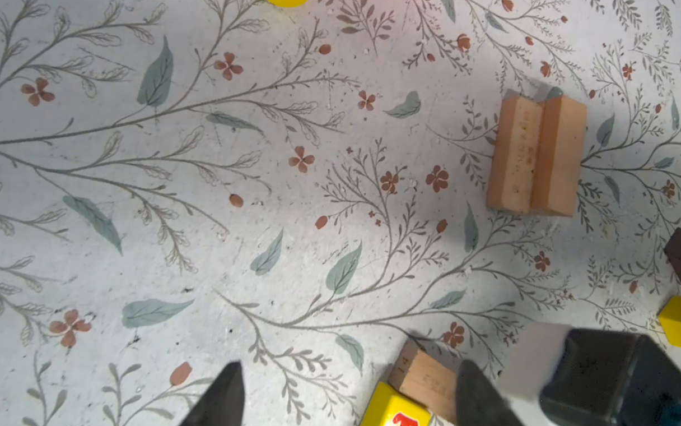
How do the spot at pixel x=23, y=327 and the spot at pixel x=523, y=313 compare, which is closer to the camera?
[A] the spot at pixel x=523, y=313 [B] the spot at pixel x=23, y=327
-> B
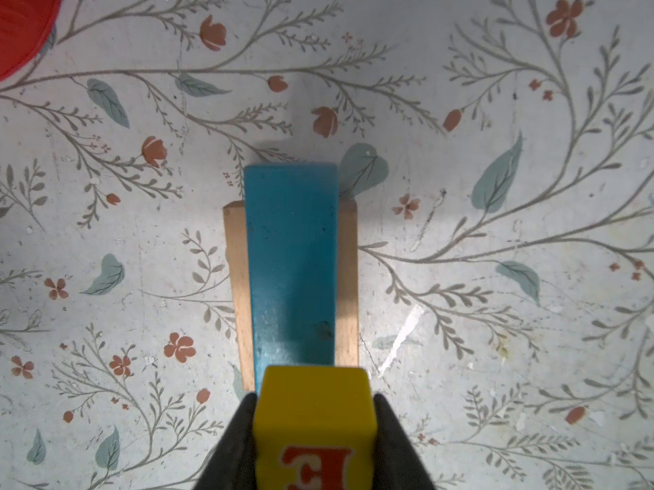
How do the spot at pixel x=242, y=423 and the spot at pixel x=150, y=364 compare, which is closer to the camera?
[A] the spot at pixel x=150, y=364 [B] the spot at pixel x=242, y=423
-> B
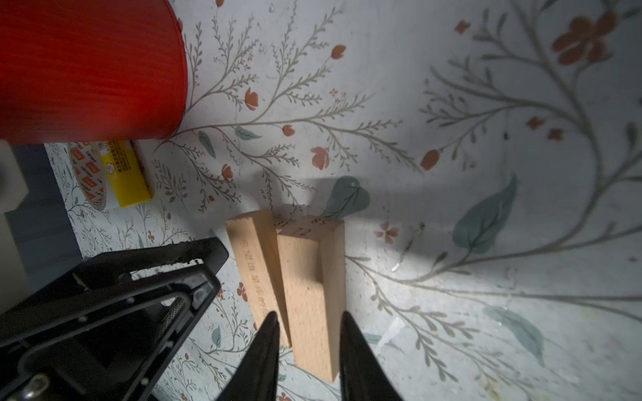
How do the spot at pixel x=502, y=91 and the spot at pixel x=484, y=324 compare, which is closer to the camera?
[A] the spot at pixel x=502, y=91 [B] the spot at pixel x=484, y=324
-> A
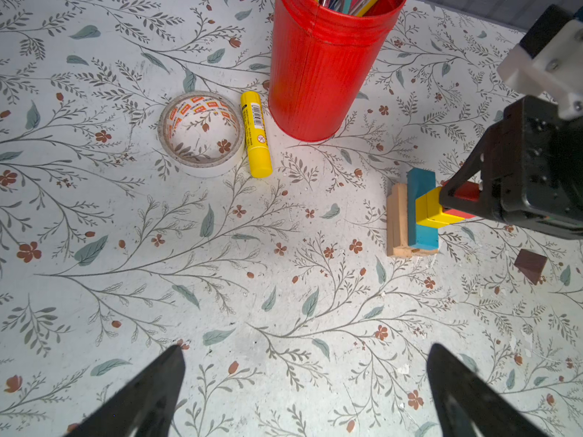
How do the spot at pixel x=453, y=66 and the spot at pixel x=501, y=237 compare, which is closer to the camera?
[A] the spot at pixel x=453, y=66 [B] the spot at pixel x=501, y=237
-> B
